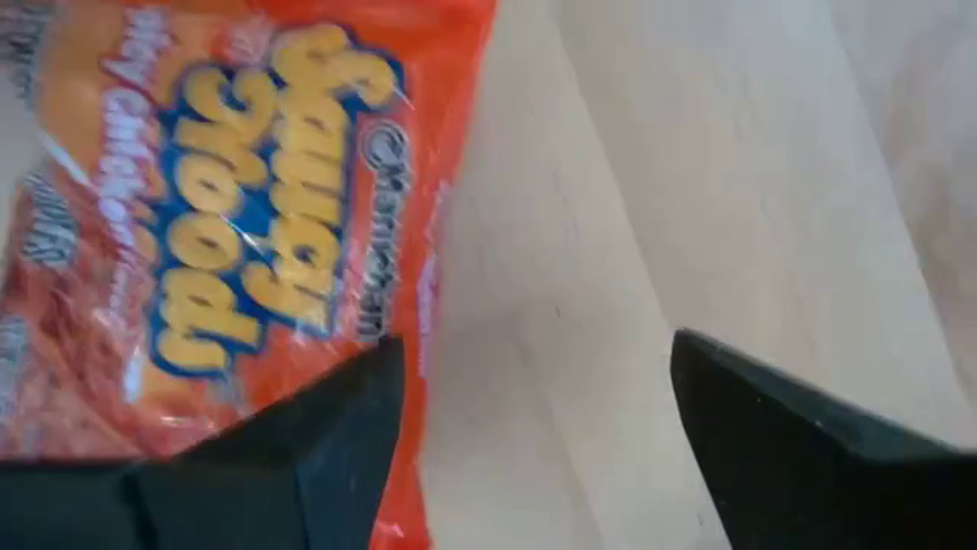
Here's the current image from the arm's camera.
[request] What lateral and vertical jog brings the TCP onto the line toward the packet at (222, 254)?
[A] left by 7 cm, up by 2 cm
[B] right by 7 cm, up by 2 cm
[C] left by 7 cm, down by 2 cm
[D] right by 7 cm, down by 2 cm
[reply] A
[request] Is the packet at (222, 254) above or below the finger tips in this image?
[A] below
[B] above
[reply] B
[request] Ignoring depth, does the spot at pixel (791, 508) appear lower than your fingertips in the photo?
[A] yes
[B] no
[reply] A
